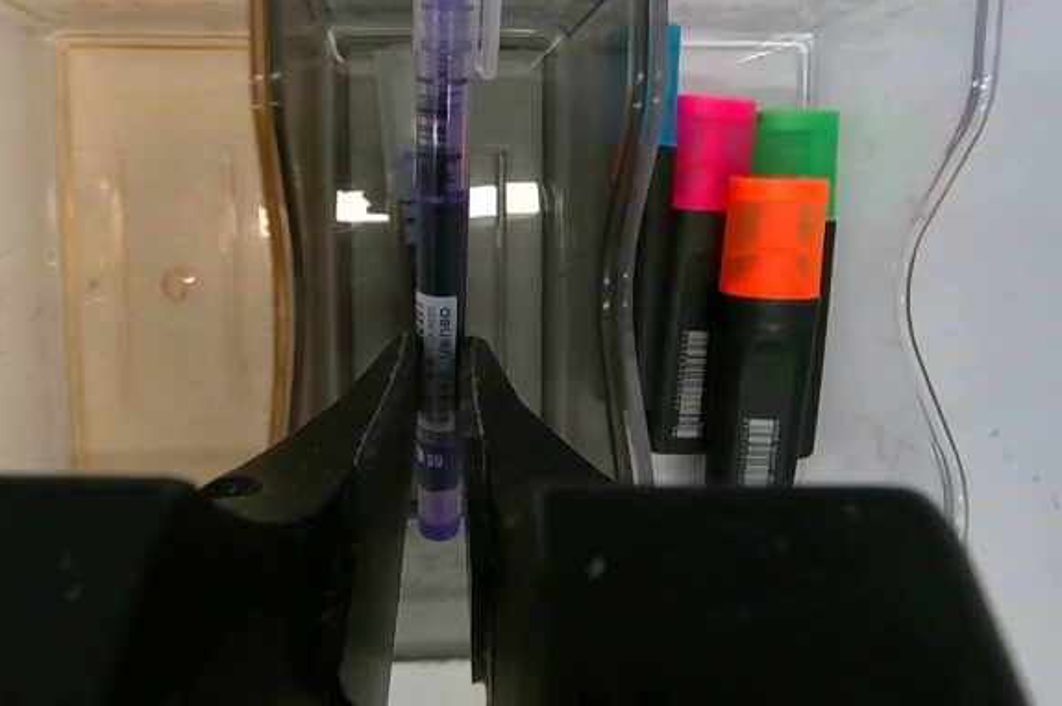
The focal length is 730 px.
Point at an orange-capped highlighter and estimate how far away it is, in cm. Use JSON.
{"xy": [772, 254], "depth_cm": 19.4}
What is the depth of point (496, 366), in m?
0.126
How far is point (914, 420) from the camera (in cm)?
23.7
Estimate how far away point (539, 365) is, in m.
0.223
